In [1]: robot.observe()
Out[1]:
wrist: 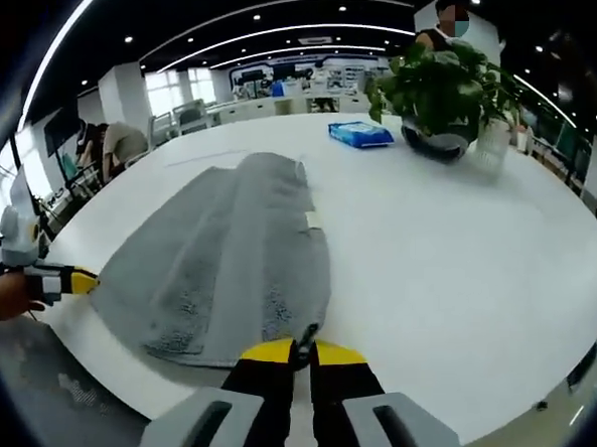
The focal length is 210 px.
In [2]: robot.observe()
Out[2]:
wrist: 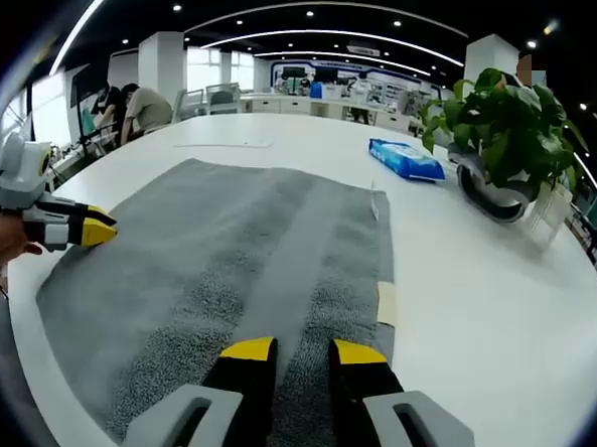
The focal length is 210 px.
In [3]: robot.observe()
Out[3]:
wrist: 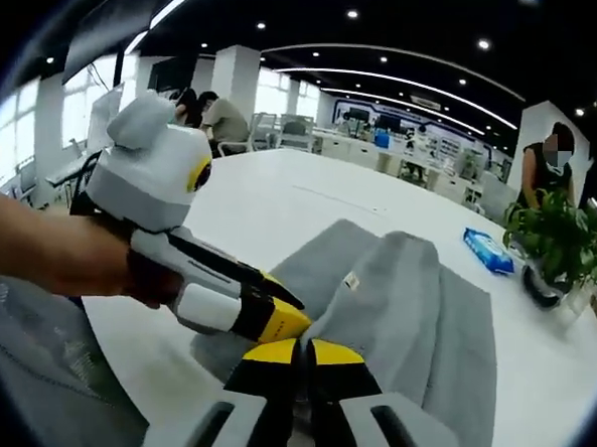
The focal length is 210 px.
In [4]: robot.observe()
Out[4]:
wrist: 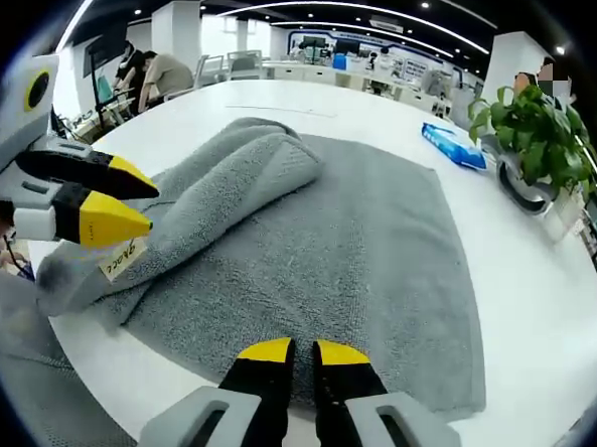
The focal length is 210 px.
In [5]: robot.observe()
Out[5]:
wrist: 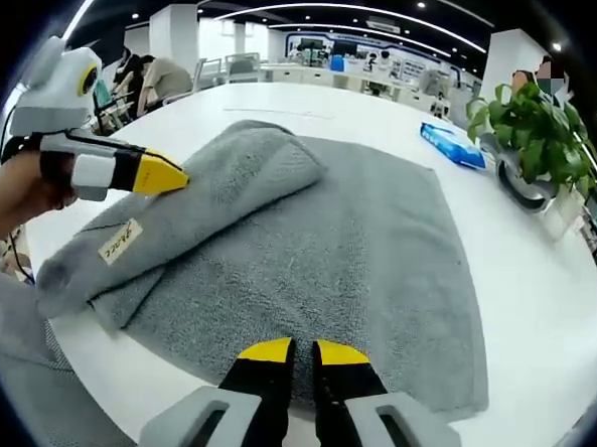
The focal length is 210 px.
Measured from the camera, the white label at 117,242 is 121mm away.
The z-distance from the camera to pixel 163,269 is 137mm.
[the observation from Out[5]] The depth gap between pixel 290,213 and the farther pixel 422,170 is 101mm.
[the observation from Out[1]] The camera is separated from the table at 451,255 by 183mm.
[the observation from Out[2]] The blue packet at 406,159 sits 348mm from the camera.
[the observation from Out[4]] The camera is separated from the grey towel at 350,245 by 168mm.
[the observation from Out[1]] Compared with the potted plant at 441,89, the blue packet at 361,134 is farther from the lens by 162mm.
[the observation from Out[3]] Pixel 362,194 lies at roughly 633mm from the camera.
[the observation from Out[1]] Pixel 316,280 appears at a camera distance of 149mm.
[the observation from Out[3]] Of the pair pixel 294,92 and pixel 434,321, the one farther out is pixel 294,92.
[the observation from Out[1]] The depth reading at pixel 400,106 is 399mm.
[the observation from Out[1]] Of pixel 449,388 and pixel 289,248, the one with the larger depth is pixel 289,248.
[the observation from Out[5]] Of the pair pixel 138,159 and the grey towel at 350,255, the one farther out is the grey towel at 350,255.
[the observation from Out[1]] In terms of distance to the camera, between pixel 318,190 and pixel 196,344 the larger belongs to pixel 318,190.
